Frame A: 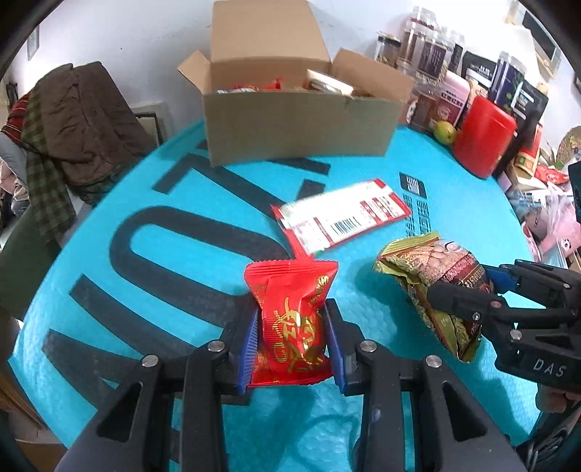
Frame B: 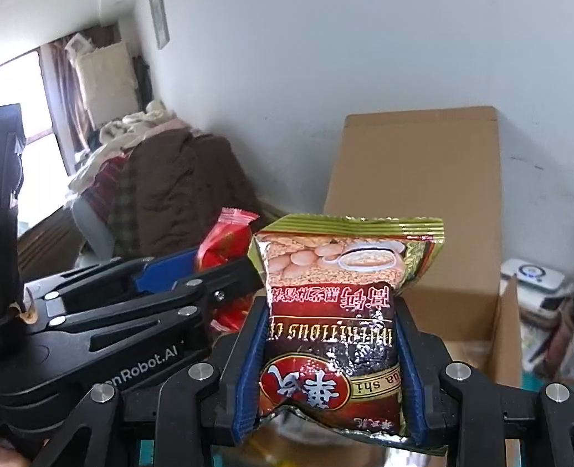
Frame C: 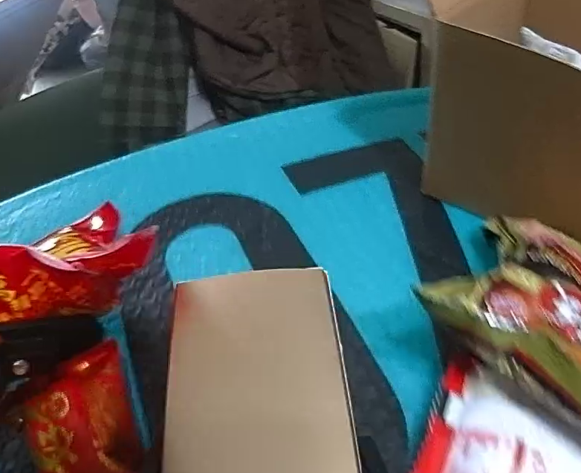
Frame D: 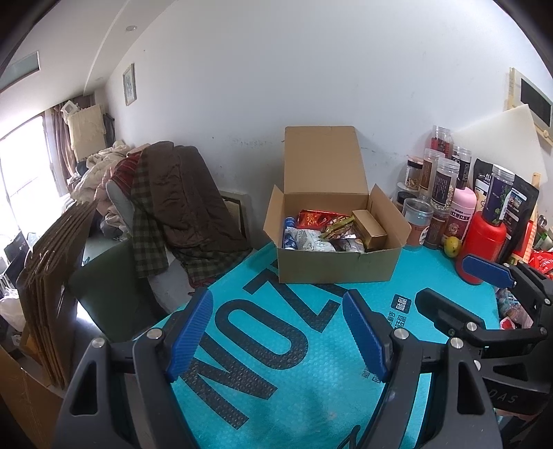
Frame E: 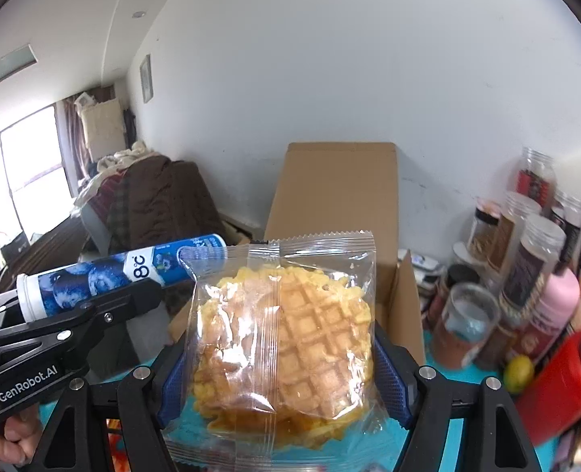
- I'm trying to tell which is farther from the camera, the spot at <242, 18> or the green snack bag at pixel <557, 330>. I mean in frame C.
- Farther: the spot at <242, 18>
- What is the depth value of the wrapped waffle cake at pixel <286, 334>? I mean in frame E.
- Looks like 9.1 centimeters.
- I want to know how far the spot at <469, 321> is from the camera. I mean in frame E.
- It's about 22.7 centimeters away.
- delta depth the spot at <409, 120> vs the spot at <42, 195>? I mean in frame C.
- 3.5 centimeters.
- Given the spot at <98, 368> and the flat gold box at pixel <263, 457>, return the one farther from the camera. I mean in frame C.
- Farther: the spot at <98, 368>
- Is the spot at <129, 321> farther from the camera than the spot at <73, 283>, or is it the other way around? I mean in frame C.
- Looks like the spot at <129, 321>.
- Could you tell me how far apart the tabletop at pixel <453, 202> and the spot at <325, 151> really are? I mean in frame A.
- Just about 18.8 centimeters.
